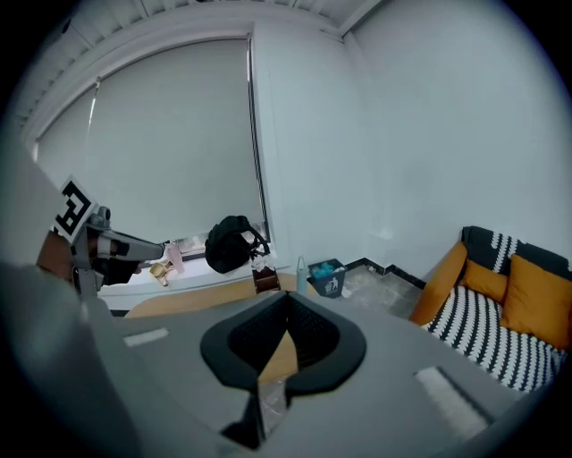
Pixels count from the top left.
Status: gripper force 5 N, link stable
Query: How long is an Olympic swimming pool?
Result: An Olympic swimming pool is 50 metres long.
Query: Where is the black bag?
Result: The black bag is on the sill below the pale blind.
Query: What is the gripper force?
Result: The gripper force is 5 N.
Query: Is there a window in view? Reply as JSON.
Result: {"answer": "yes"}
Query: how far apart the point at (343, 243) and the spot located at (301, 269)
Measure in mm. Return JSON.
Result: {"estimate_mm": 1042}
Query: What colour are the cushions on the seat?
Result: Orange
